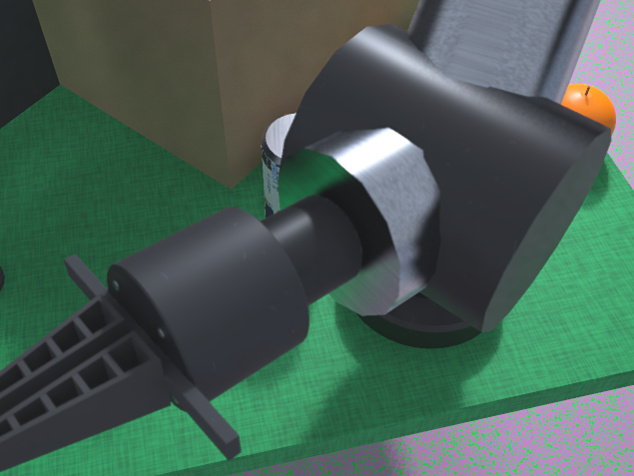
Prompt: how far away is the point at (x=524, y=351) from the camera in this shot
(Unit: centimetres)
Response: about 63.4 cm

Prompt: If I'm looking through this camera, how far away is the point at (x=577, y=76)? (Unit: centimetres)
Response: about 178.6 cm

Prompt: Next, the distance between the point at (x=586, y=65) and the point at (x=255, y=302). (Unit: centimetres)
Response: about 173.3 cm

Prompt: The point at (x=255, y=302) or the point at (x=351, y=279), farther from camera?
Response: the point at (x=351, y=279)

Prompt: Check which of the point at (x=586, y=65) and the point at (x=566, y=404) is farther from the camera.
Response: the point at (x=586, y=65)

